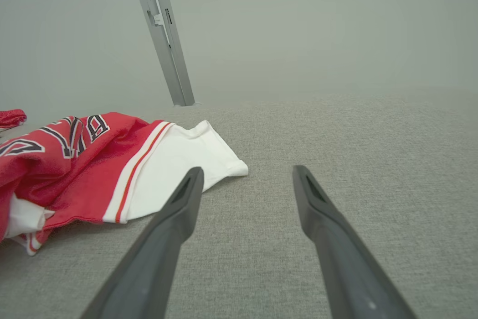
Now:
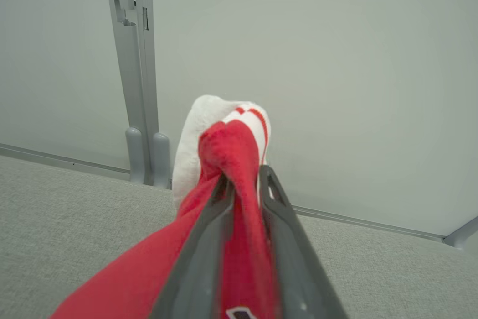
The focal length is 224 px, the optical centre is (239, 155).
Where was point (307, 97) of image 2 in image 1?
[294, 31]
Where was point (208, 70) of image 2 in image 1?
[217, 38]
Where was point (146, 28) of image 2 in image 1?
[170, 23]
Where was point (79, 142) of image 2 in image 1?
hidden
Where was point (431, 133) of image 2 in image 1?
[404, 26]
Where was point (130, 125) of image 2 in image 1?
[173, 101]
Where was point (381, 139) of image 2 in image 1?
[365, 45]
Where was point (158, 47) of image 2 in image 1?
[180, 33]
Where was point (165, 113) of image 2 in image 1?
[196, 84]
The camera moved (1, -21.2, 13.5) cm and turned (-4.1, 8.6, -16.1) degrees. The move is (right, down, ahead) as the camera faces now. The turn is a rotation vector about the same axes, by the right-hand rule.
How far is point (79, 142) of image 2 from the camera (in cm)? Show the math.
Match in image 1: hidden, so can't triangulate
Estimated depth ≈ 58.8 cm
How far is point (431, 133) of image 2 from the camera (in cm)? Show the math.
Match in image 1: (404, 26)
Lens distortion: too large to triangulate
Estimated depth ≈ 47.1 cm
